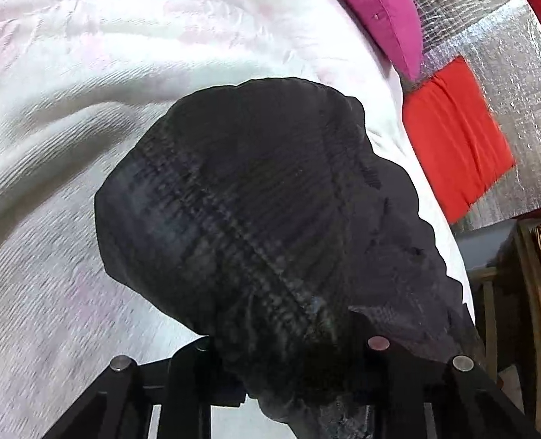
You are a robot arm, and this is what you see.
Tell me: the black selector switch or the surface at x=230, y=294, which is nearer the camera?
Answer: no black selector switch in view
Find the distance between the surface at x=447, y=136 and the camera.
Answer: 62.1 cm
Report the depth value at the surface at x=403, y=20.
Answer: 34.2 cm
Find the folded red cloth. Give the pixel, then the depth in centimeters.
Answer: x=456, y=136, 62.6 cm
